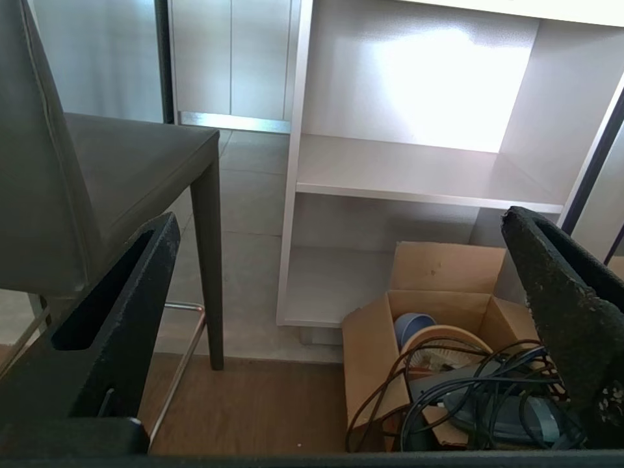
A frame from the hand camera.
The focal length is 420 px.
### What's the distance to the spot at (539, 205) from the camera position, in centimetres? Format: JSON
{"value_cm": 80.6}

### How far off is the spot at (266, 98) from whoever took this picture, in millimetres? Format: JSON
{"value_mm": 2428}

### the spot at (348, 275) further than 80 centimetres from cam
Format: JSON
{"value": true}

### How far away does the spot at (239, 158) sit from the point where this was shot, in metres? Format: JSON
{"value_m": 2.134}

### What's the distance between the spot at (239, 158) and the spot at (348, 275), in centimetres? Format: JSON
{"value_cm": 122.0}

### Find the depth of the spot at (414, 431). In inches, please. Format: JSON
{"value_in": 22.8}

